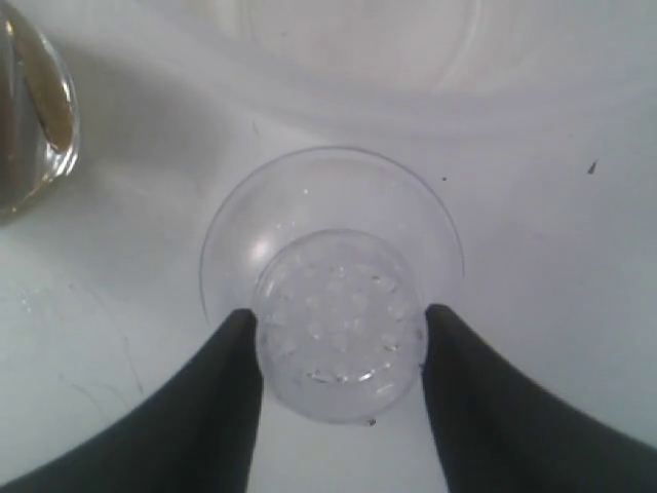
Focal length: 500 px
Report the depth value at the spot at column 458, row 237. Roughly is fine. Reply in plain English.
19 cm from the camera.

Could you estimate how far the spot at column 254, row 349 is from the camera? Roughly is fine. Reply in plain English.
The camera is 10 cm from the spot at column 254, row 349.

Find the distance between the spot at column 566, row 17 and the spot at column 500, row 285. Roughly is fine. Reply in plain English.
I'd say 10 cm.

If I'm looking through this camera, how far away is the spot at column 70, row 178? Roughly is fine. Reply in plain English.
The spot at column 70, row 178 sits about 18 cm away.

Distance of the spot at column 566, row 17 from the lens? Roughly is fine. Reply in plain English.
About 18 cm from the camera.

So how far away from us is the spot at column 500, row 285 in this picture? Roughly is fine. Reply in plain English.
Roughly 19 cm from the viewpoint.

